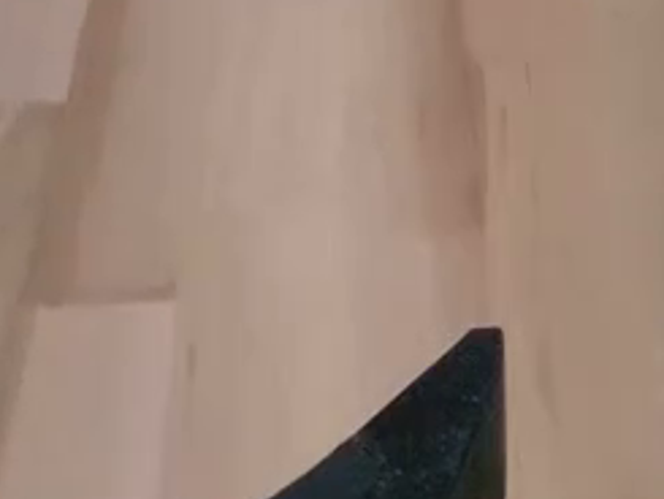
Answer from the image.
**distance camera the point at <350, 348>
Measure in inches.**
10 in

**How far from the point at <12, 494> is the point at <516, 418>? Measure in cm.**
13 cm

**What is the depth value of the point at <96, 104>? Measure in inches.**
12 in

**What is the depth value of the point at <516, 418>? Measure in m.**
0.24 m

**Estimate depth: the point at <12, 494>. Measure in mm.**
252 mm

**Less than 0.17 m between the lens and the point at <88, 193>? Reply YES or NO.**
NO

